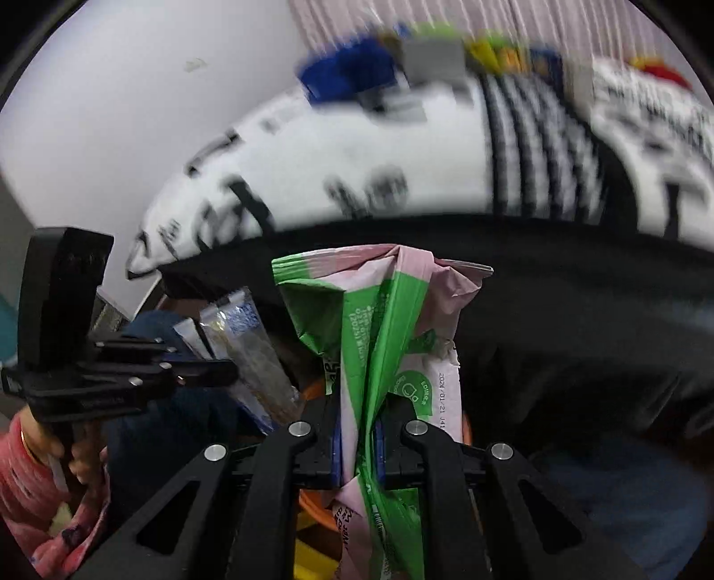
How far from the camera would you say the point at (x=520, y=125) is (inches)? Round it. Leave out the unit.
5
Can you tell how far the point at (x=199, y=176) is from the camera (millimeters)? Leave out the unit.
261
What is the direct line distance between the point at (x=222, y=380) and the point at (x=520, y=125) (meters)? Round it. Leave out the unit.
0.25
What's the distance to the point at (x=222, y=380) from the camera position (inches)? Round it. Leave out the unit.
6
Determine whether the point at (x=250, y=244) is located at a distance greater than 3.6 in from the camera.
yep
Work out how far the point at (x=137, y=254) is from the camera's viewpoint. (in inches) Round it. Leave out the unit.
13
